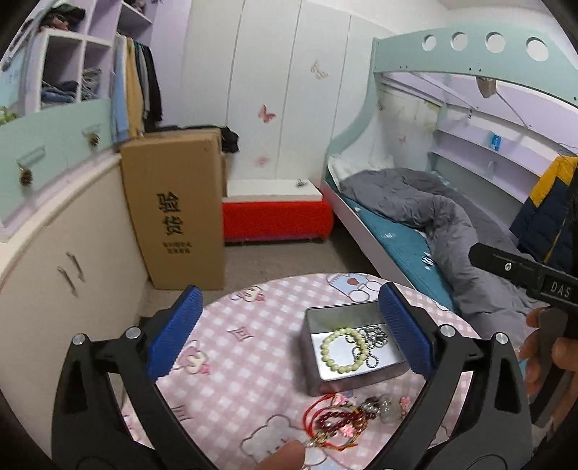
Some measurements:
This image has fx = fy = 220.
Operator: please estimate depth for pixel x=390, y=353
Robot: roughly 9.9 in
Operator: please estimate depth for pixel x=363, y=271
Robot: roughly 56.9 in
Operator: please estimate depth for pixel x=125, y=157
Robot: roughly 27.9 in
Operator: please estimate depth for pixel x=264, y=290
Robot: roughly 13.5 in
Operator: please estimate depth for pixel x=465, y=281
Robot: roughly 24.3 in
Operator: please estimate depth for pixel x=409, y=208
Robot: roughly 44.9 in
